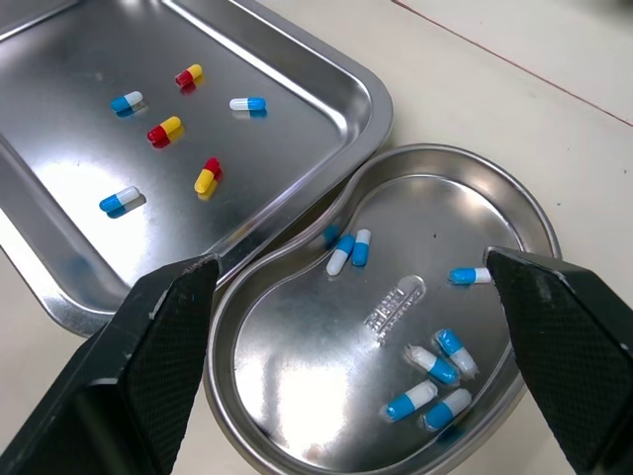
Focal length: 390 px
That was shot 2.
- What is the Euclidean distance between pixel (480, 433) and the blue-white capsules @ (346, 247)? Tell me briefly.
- Measured in 3D, the distance from pixel (480, 433) to the blue-white capsules @ (346, 247) is 3.8 inches.
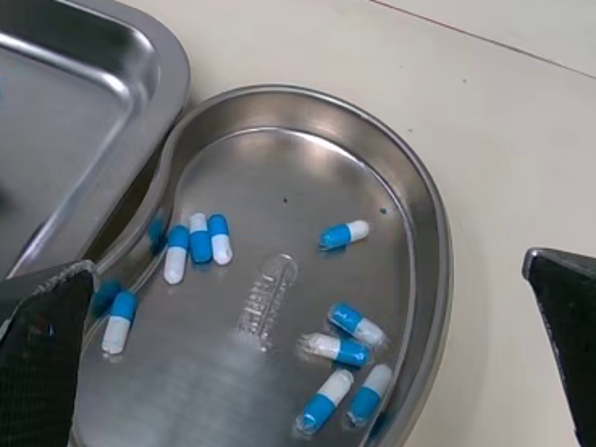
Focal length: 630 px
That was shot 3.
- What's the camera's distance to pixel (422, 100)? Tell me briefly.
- In this image, the depth of pixel (422, 100) is roughly 11.7 inches.
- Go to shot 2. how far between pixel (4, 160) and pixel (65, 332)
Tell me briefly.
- The segment joining pixel (4, 160) and pixel (65, 332) has a length of 4.8 inches.
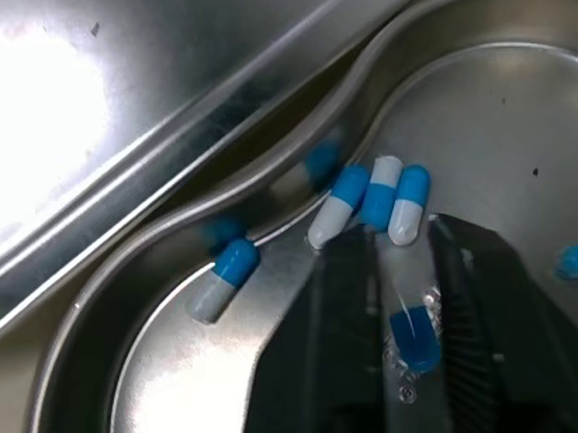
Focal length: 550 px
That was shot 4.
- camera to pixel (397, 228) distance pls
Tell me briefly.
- Pixel (397, 228) lies at roughly 5.1 inches from the camera.
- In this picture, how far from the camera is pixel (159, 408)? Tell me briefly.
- The camera sees pixel (159, 408) at a depth of 5.0 inches.
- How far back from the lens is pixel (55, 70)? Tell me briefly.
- From where the picture was taken, pixel (55, 70) is about 6.4 inches away.
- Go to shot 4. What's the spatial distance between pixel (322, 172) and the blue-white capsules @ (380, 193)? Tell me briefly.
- The direct distance between pixel (322, 172) and the blue-white capsules @ (380, 193) works out to 0.6 inches.
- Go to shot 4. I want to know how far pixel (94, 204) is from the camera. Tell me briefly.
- Pixel (94, 204) appears at a camera distance of 4.8 inches.
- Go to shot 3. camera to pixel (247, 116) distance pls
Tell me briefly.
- Measured from the camera, pixel (247, 116) is 10.2 inches away.
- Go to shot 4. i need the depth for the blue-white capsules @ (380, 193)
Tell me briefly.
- The range from the camera to the blue-white capsules @ (380, 193) is 5.2 inches.
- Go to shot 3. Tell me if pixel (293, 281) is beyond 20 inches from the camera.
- No.
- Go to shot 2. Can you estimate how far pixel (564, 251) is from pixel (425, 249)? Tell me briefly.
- The segment joining pixel (425, 249) and pixel (564, 251) has a length of 2.7 inches.
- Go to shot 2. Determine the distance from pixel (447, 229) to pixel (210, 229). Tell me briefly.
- The Euclidean distance from pixel (447, 229) to pixel (210, 229) measures 4.9 inches.
